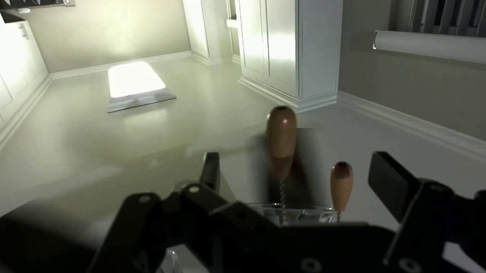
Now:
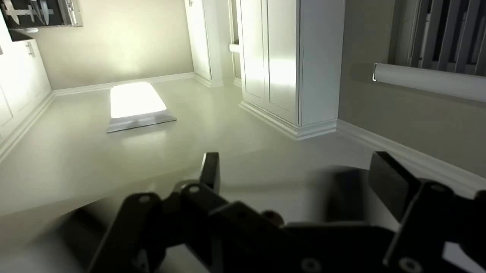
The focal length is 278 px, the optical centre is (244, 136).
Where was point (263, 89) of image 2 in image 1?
[262, 64]
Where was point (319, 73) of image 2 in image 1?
[319, 44]
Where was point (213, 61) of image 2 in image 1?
[210, 38]
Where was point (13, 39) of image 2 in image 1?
[5, 21]
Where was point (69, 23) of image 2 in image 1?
[61, 2]
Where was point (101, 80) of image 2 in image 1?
[98, 61]
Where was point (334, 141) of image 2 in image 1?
[335, 112]
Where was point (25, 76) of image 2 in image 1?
[21, 59]
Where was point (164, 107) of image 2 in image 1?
[164, 86]
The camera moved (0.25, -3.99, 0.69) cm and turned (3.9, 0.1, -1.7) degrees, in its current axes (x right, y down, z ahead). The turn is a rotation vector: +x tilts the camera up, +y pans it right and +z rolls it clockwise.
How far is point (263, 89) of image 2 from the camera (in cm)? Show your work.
Same point in image 1: (262, 64)
Lens distortion: small
With the camera's turn undone = (262, 64) rotated by (-3.9, -0.1, 1.7) degrees = (263, 84)
Disparity in y = 84 - 89 = -5 px, too small to triangulate
Depth by eye ≈ 212.8 cm
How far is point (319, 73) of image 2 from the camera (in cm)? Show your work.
Same point in image 1: (319, 44)
Lens distortion: small
With the camera's turn undone = (319, 44) rotated by (-3.9, -0.1, 1.7) degrees = (319, 67)
Disparity in y = 67 - 73 = -6 px, too small to triangulate
Depth by eye ≈ 173.6 cm
